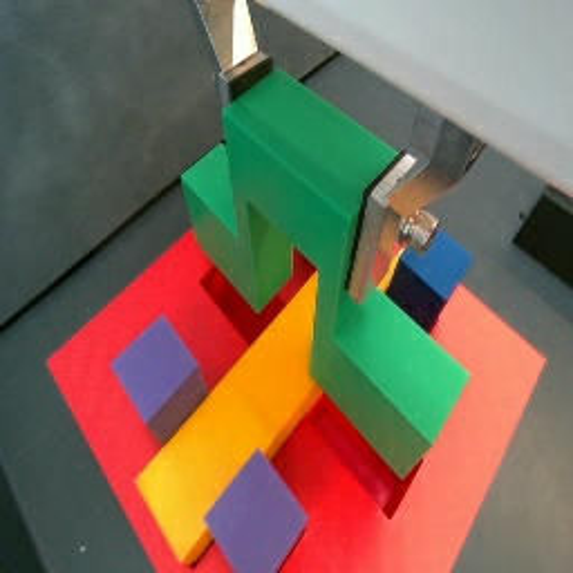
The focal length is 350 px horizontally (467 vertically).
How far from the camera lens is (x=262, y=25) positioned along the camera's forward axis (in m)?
0.391

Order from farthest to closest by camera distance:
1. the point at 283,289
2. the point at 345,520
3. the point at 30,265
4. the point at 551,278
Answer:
the point at 551,278 → the point at 30,265 → the point at 283,289 → the point at 345,520

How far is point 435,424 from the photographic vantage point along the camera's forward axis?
0.140 metres

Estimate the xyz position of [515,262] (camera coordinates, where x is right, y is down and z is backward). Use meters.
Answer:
(0.219, -0.018, -0.323)

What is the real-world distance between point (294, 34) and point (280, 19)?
0.068 feet

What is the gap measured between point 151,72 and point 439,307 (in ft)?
0.990

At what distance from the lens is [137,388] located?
0.156 metres

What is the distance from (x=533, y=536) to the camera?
23.0 cm

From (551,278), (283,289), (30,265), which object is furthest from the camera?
(551,278)

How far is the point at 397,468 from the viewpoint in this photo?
0.170 m

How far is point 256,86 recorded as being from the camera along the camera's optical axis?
0.144 metres

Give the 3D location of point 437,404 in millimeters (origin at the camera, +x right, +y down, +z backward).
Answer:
(65, 36, -144)

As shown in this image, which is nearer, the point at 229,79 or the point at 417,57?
the point at 417,57

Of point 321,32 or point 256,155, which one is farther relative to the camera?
point 256,155

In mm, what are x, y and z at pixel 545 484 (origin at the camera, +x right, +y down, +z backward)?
(186, 103, -243)

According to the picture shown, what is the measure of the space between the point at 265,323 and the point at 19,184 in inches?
8.63

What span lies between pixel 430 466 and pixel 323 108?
158mm

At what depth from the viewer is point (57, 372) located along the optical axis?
0.217 metres

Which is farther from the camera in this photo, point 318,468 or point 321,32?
point 318,468

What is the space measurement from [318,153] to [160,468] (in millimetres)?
132

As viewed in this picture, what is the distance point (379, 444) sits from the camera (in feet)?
0.568

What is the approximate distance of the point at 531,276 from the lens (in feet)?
1.040

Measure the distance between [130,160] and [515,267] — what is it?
36.6cm
